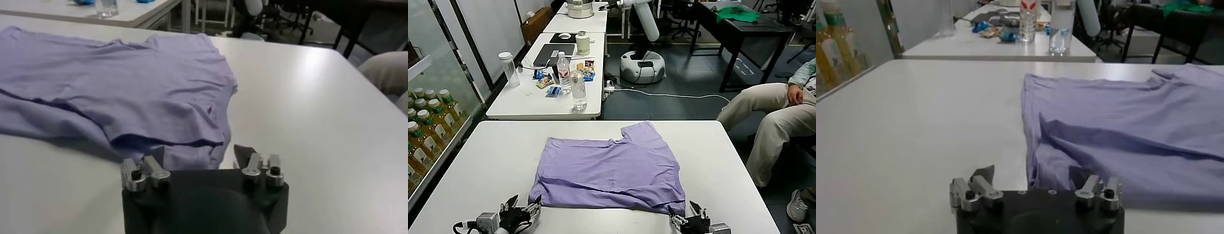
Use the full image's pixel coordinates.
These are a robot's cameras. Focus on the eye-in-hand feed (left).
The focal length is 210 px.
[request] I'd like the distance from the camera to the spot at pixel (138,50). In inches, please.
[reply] The camera is 18.4 in from the spot at pixel (138,50).
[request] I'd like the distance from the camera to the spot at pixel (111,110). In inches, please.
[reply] The camera is 11.1 in from the spot at pixel (111,110).
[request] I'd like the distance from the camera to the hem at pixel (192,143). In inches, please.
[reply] The camera is 10.2 in from the hem at pixel (192,143).
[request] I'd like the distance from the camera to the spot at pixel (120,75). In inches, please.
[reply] The camera is 14.6 in from the spot at pixel (120,75).
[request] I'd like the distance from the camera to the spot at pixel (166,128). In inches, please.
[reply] The camera is 10.5 in from the spot at pixel (166,128).
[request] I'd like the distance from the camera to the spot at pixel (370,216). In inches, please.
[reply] The camera is 7.5 in from the spot at pixel (370,216).
